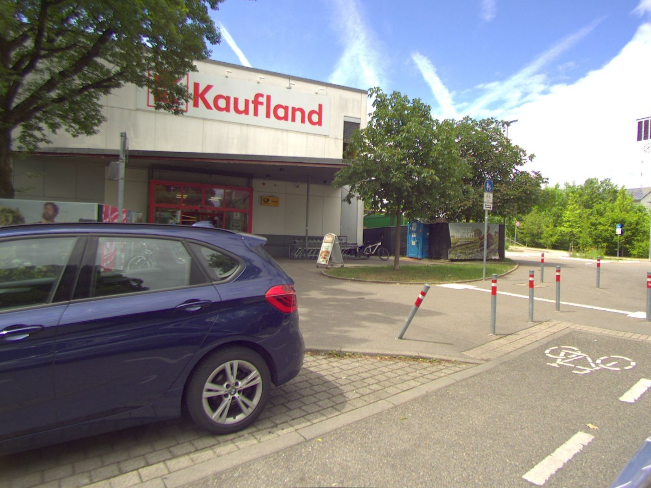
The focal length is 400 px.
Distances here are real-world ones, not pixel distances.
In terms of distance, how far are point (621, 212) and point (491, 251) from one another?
92.3 ft

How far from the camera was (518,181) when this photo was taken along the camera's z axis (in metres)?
19.5

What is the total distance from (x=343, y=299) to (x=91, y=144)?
17.4 m

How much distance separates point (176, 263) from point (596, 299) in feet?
32.3

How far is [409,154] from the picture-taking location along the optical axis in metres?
14.1

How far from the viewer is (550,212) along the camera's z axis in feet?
165

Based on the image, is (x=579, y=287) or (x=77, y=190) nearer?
(x=579, y=287)

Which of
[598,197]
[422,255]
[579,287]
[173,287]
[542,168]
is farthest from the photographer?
[598,197]

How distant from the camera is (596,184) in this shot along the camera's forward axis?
174 feet

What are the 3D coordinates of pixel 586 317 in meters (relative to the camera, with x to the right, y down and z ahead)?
(4.96, 1.35, 7.58)

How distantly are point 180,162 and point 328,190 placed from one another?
29.7 feet

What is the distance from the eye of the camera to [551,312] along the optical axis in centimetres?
801

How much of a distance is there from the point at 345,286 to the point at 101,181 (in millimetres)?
15462

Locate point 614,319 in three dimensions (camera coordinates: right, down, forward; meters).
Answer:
(5.41, 1.35, 7.44)

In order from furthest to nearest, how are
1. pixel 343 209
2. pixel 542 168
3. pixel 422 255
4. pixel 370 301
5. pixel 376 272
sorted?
pixel 343 209 > pixel 422 255 > pixel 542 168 > pixel 376 272 > pixel 370 301

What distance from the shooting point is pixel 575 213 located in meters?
45.6

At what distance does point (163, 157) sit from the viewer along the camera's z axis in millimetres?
18695

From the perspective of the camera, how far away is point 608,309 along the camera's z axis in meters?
8.36

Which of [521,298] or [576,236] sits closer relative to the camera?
[521,298]

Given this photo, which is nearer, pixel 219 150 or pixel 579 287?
pixel 579 287

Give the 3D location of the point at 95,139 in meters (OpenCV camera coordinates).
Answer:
(-11.46, -5.02, 20.33)

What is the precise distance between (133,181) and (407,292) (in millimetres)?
16646

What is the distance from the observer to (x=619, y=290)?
1100 centimetres
